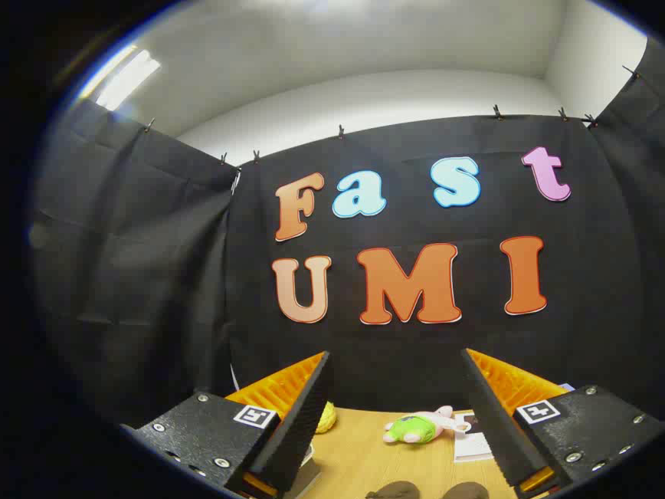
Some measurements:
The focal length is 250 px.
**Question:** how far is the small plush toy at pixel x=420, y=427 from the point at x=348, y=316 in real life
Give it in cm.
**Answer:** 54.2 centimetres

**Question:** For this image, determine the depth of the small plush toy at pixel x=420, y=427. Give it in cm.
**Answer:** 42.2 centimetres

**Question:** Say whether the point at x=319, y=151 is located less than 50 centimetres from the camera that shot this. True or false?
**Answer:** false

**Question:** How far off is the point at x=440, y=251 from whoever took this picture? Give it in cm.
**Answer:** 81.5 centimetres

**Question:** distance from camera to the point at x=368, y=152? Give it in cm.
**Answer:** 108.9 centimetres

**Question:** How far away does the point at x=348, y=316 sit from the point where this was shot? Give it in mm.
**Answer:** 912 millimetres

